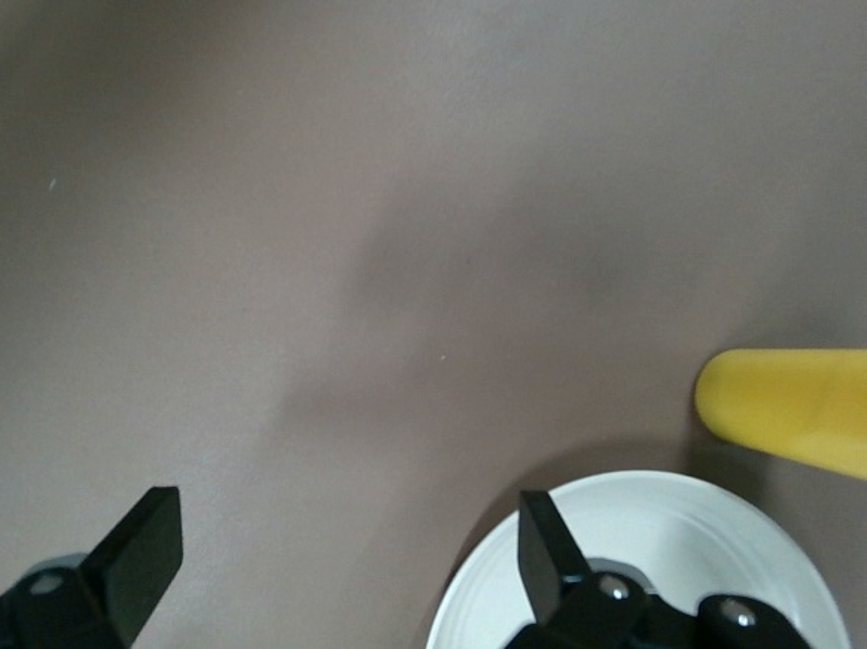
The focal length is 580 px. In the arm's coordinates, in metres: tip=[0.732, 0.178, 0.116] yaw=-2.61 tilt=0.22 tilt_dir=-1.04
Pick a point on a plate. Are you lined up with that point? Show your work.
Plate: at (699, 541)
Going straight down, the gripper lands at: (370, 441)
Offset right in the picture: about 0.158 m
Offset up in the picture: about -0.050 m
Picture right, in the arm's axes = (cos(yaw), sin(yaw)) = (cos(-2.61), sin(-2.61)) = (-0.862, -0.507)
Picture up, in the arm's axes = (-sin(yaw), cos(yaw)) = (0.507, -0.862)
Move = offset right * picture right + offset up * picture up = 0.158 * (-0.862, -0.507) + (-0.050) * (0.507, -0.862) = (-0.162, -0.037) m
Target = tip + move = (0.732, 0.178) + (-0.162, -0.037) = (0.570, 0.141) m
Length of the move = sqrt((-0.162)^2 + (-0.037)^2) = 0.166 m
Lined up (within 0.02 m)? 0.166 >= 0.02, so no
